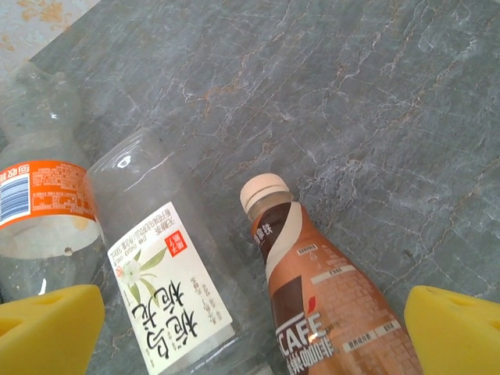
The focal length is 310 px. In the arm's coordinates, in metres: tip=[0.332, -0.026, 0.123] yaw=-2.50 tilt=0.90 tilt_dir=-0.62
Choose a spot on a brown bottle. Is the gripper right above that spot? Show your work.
Brown bottle: at (339, 328)
Spot straight below the gripper: (297, 303)
Offset right in the picture ~ 0.019 m
Offset up in the picture ~ -0.010 m
Picture right, in the arm's axes = (cos(yaw), sin(yaw)) = (cos(-2.50), sin(-2.50)) = (-0.801, -0.598)
Picture up, in the arm's axes = (-sin(yaw), cos(yaw)) = (0.598, -0.801)
Move = offset right * picture right + offset up * picture up = 0.019 * (-0.801, -0.598) + (-0.010) * (0.598, -0.801) = (-0.021, -0.003) m
Goal = tip + move = (0.332, -0.026) + (-0.021, -0.003) = (0.311, -0.029) m
Distance to move = sqrt((-0.021)**2 + (-0.003)**2) = 0.021 m
Lined up (within 0.02 m)? 0.021 >= 0.02, so no
